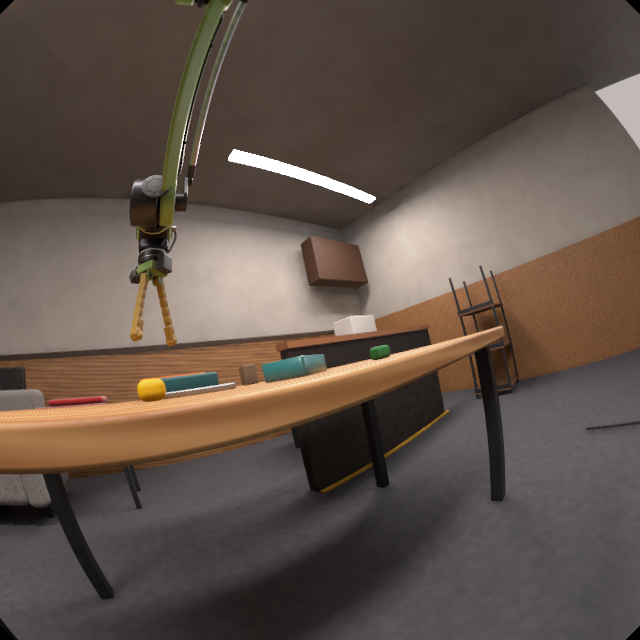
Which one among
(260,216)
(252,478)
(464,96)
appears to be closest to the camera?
(252,478)

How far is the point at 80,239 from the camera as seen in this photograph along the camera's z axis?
210.5 cm

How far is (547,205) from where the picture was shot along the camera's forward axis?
2162mm

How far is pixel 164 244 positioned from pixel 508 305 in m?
3.446

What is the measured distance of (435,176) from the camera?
3.324 meters

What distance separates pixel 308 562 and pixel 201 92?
10.628 ft

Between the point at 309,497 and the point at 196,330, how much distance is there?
2.224 metres

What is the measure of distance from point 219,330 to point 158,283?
2650mm

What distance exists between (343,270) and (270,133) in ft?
7.469

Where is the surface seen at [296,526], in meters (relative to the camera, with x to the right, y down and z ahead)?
(-0.112, 0.987, 1.007)

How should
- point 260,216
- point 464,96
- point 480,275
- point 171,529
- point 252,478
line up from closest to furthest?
point 171,529 < point 252,478 < point 464,96 < point 480,275 < point 260,216

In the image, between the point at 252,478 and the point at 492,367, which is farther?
the point at 252,478

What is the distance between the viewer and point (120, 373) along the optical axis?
2.161m

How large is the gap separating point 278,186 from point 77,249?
2712 millimetres

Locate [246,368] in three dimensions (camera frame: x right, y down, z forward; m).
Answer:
(-0.254, 0.168, 0.890)

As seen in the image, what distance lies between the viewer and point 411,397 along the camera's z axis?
2.147m

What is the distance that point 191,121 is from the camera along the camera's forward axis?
6.176 feet

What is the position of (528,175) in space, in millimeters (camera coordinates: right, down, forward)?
(2611, -1810, 2269)

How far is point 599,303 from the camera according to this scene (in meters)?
1.772

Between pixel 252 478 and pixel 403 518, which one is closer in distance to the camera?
pixel 403 518

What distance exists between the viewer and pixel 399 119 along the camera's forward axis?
7.756 ft

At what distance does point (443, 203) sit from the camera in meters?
3.297

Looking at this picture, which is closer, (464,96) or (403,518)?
(403,518)
